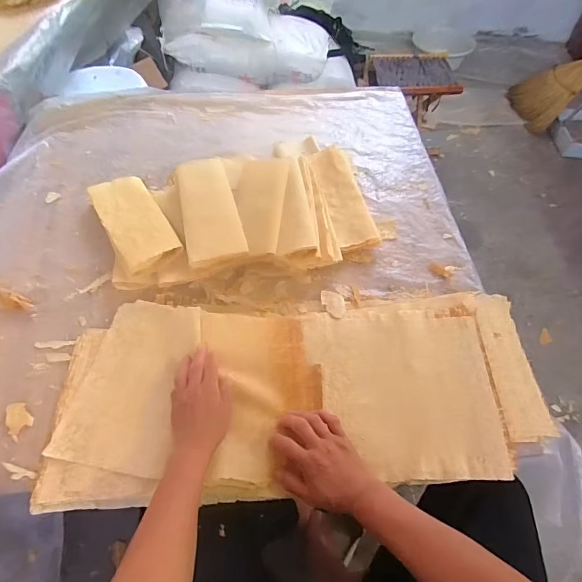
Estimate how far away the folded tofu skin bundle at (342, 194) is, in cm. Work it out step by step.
Endpoints: (318, 150), (360, 250)
Real size: about 22.7 cm
Size in pixels = sqrt((360 - 318)^2 + (250 - 150)^2) = 108 px
Focal length: about 390 px
Distance from the camera = focal length * real size / size in pixels = 390 * 22.7 / 108 = 82.0 cm
